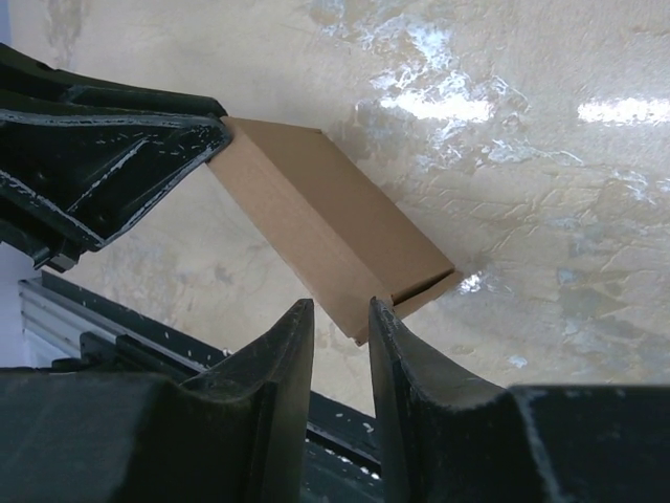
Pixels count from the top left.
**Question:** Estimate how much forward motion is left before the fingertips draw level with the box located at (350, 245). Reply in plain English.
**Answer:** Only counting the approach direction, the box located at (350, 245) is forward of the fingertip plane by 3 cm.

